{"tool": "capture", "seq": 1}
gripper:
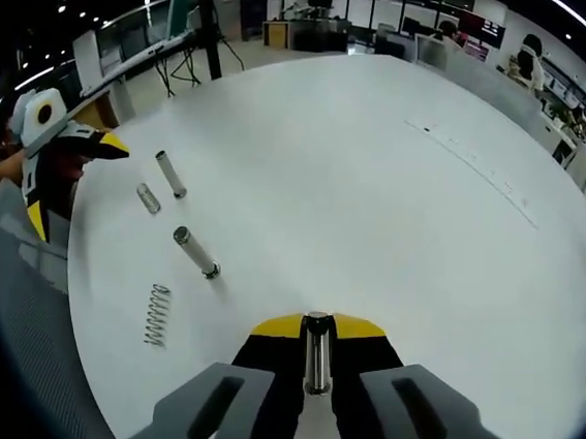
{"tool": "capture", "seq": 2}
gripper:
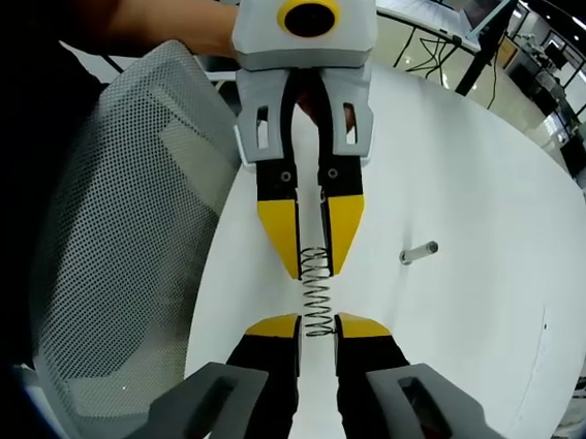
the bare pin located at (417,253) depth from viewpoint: 7.2 in
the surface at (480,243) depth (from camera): 8.5 in
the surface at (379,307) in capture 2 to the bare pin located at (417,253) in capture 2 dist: 2.7 in
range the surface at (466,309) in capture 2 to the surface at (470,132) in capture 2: 12.6 in
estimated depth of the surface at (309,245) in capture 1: 7.2 in
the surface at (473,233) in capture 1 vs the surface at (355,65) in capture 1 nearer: the surface at (473,233) in capture 1
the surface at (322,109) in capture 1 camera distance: 13.1 in
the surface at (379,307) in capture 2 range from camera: 7.9 in
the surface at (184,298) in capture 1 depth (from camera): 6.2 in
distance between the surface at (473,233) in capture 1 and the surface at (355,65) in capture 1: 23.6 in
